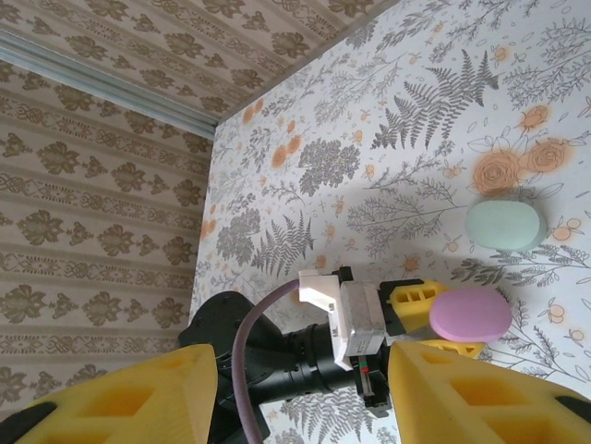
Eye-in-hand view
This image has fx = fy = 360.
| 3D distance between the pink case near 470,314 and the mint case near 503,224 | 8 cm |
| less depth (point 96,141 vs the mint case near 503,224) | The mint case near 503,224 |
| the pink case near 470,314 depth estimate | 28 cm |
| estimated 3D distance, point 84,51 to point 87,276 | 44 cm |
